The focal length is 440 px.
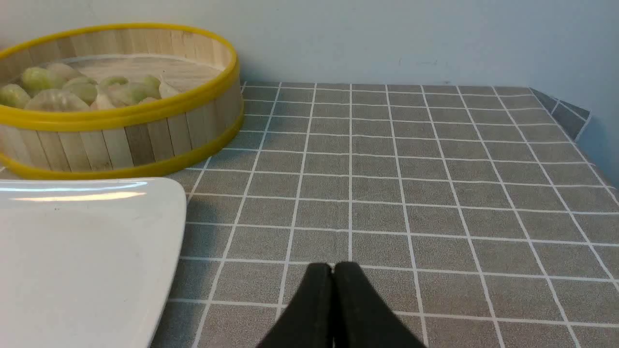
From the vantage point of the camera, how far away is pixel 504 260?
0.335m

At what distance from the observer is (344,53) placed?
58.4cm

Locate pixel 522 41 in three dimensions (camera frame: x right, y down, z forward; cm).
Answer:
(26.1, -18.1, 56.7)

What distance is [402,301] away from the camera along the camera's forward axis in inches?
11.84

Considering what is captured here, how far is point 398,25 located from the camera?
0.560 metres

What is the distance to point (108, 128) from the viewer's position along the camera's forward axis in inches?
14.47

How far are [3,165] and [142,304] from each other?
24.1 cm

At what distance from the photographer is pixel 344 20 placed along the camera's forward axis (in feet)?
1.829

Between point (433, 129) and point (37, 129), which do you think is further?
point (433, 129)

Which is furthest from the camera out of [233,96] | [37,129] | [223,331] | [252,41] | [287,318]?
[252,41]

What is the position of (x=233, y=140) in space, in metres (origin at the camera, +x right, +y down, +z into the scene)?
(-0.092, -0.045, 0.478)

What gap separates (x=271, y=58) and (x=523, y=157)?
0.337 m

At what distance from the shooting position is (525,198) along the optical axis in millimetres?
400

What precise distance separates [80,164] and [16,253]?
3.47 inches

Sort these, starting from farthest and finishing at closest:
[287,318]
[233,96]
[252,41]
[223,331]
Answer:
[252,41], [233,96], [223,331], [287,318]

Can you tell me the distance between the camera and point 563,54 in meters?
0.575

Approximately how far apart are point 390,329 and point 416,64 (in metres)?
0.555

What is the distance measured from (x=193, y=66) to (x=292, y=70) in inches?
5.22

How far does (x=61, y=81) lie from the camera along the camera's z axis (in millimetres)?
491

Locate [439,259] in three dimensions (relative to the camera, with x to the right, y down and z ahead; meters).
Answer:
(0.092, 0.059, 0.334)

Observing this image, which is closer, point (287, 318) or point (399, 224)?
point (287, 318)

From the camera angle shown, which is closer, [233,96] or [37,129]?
[37,129]

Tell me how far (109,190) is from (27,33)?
353mm
